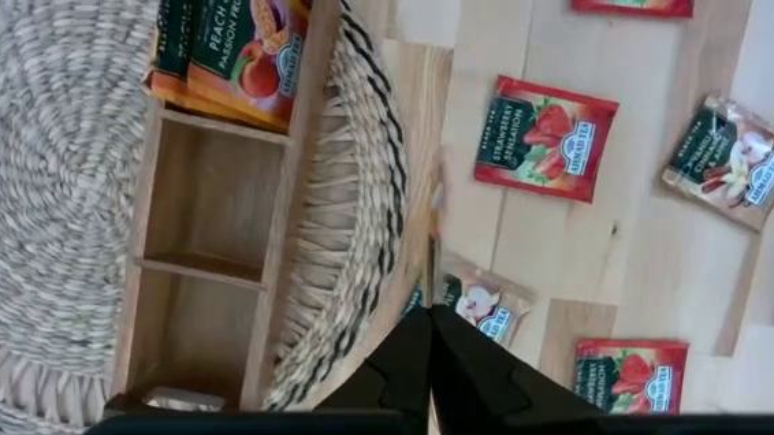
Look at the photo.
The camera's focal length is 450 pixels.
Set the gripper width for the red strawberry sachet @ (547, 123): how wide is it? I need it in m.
0.074 meters.
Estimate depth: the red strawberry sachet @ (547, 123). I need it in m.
0.273 meters.
